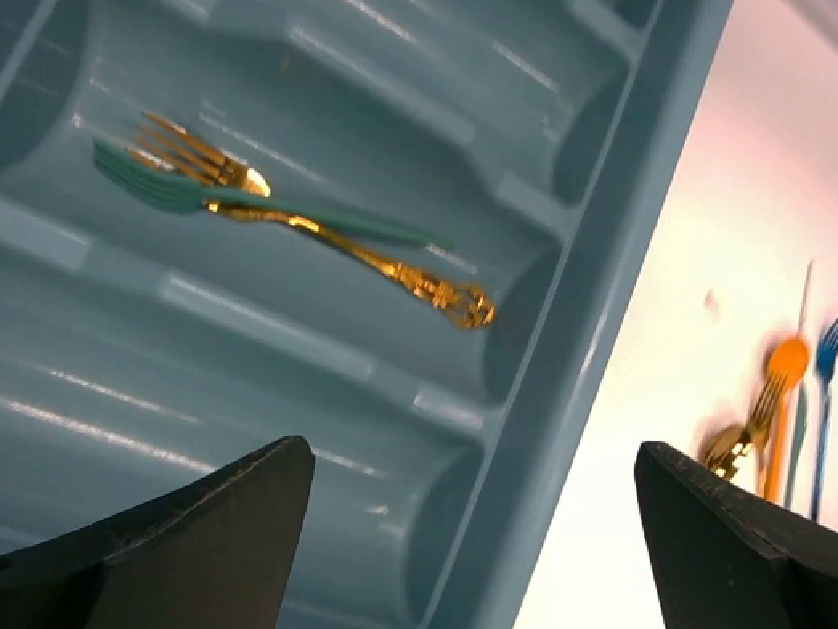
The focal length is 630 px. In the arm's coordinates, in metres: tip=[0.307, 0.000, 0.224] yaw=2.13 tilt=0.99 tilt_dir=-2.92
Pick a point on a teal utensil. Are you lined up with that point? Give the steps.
Teal utensil: pixel (172, 193)
Where the gripper would land if lowered straight down: (317, 422)
Offset right in the image ~ -0.070 m
Offset up in the image ~ 0.111 m
Image right, in the arm's axes = (cos(yaw), sin(yaw)) = (cos(2.13), sin(2.13)) = (-0.531, 0.848)
Image up, in the arm's axes = (-sin(yaw), cos(yaw)) = (-0.848, -0.531)
Move = offset right * image right + offset up * image up = -0.070 * (-0.531, 0.848) + 0.111 * (-0.848, -0.531) = (-0.057, -0.118) m
Target = tip + move = (0.307, 0.000) + (-0.057, -0.118) = (0.250, -0.118) m
Distance to move = sqrt((-0.057)**2 + (-0.118)**2) = 0.131 m
Lined up (within 0.02 m)? 0.131 >= 0.02, so no
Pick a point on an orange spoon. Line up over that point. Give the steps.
Orange spoon: pixel (789, 361)
Where the gripper would land if lowered straight down: (317, 422)
Offset right in the image ~ 0.351 m
Offset up in the image ~ 0.042 m
Image right, in the arm's axes = (cos(yaw), sin(yaw)) = (cos(2.13), sin(2.13)) = (-0.531, 0.848)
Image up, in the arm's axes = (-sin(yaw), cos(yaw)) = (-0.848, -0.531)
Move = offset right * image right + offset up * image up = 0.351 * (-0.531, 0.848) + 0.042 * (-0.848, -0.531) = (-0.222, 0.275) m
Target = tip + move = (0.307, 0.000) + (-0.222, 0.275) = (0.085, 0.275) m
Distance to move = sqrt((-0.222)**2 + 0.275**2) = 0.353 m
Lined up before moving (within 0.02 m)? 0.353 >= 0.02, so no
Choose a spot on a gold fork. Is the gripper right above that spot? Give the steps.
Gold fork: pixel (166, 142)
Where the gripper would land if lowered straight down: (317, 422)
Offset right in the image ~ -0.073 m
Offset up in the image ~ 0.136 m
Image right, in the arm's axes = (cos(yaw), sin(yaw)) = (cos(2.13), sin(2.13)) = (-0.531, 0.848)
Image up, in the arm's axes = (-sin(yaw), cos(yaw)) = (-0.848, -0.531)
Move = offset right * image right + offset up * image up = -0.073 * (-0.531, 0.848) + 0.136 * (-0.848, -0.531) = (-0.077, -0.134) m
Target = tip + move = (0.307, 0.000) + (-0.077, -0.134) = (0.230, -0.134) m
Distance to move = sqrt((-0.077)**2 + (-0.134)**2) = 0.155 m
Lined up (within 0.02 m)? 0.155 >= 0.02, so no
